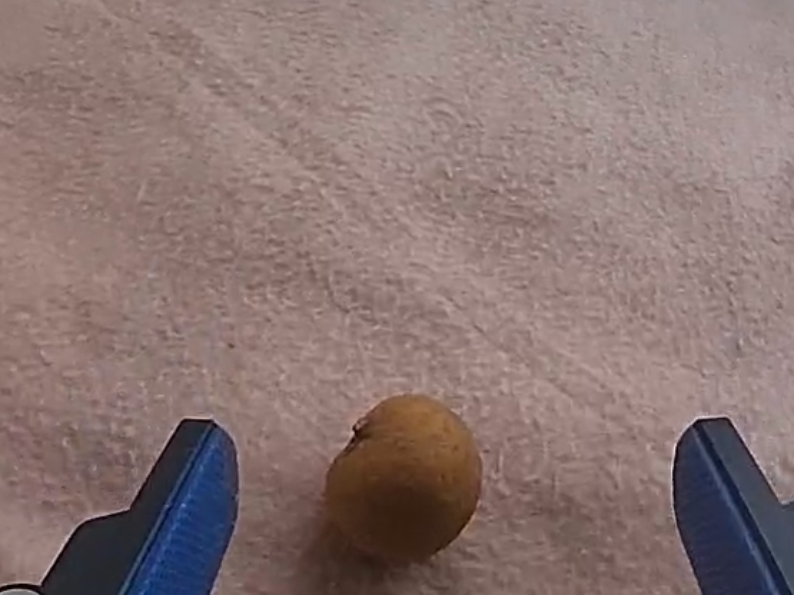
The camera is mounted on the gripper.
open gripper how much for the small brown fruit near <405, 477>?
24 millimetres
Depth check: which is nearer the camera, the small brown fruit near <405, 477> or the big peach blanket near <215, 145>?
the small brown fruit
